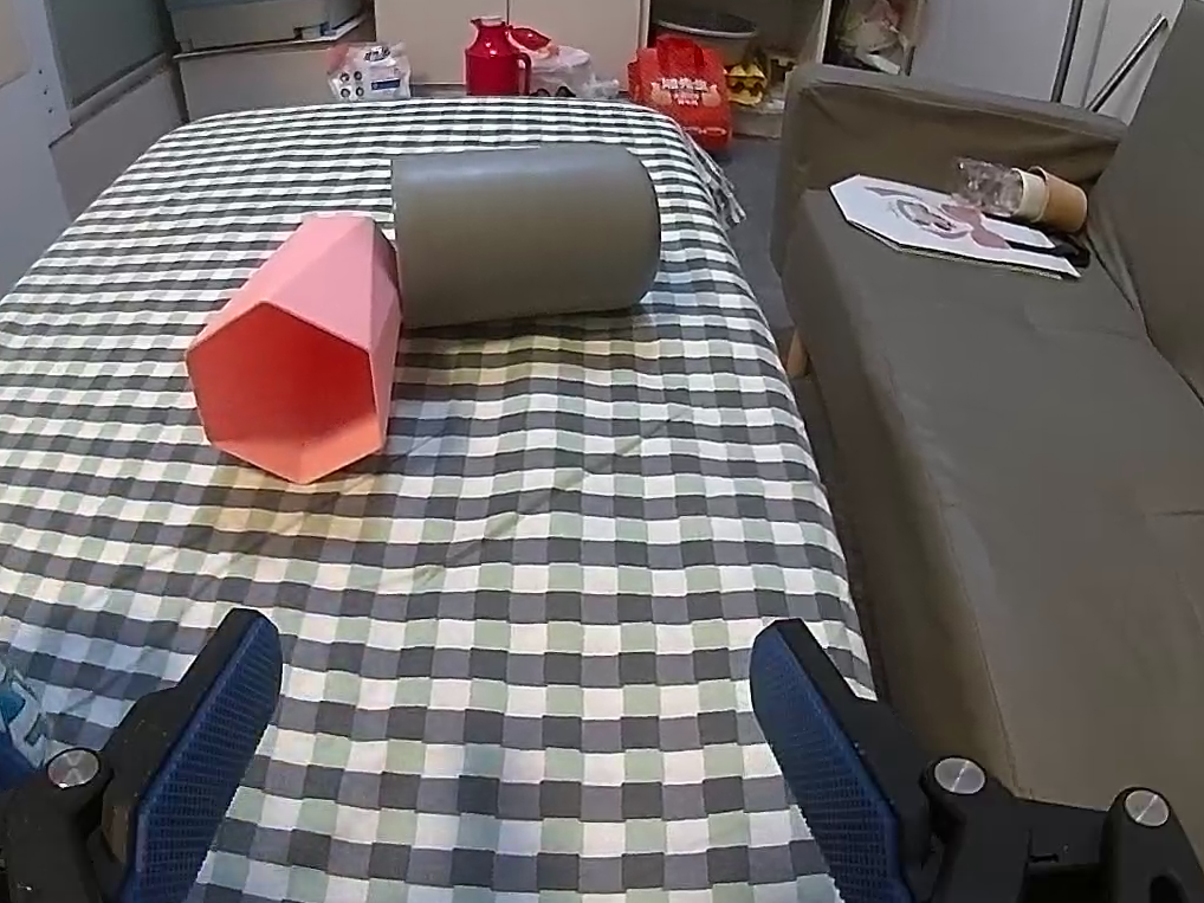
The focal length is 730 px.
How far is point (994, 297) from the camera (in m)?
0.715
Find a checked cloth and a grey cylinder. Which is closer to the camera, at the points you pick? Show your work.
Checked cloth: at (516, 901), depth ≈ 14.5 cm
Grey cylinder: at (535, 227), depth ≈ 26.5 cm
Comparison: 14.5 < 26.5
Answer: checked cloth
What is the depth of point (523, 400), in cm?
26.8
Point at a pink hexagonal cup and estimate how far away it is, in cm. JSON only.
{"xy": [292, 372], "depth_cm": 21.9}
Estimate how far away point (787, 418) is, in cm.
26.2
